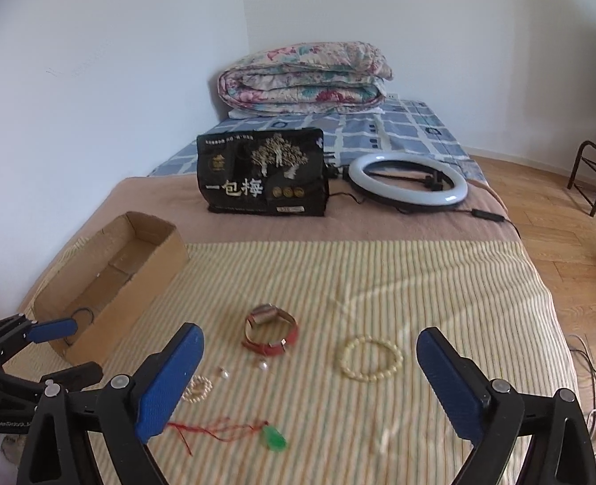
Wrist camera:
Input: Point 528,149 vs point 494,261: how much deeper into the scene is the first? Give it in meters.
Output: 0.913 m
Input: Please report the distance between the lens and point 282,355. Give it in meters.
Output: 0.273 m
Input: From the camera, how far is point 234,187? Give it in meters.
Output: 0.466 m
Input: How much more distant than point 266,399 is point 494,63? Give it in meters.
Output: 0.769 m
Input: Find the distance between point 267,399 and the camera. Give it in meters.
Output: 0.238 m
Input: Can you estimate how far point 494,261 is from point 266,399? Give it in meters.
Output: 0.359 m
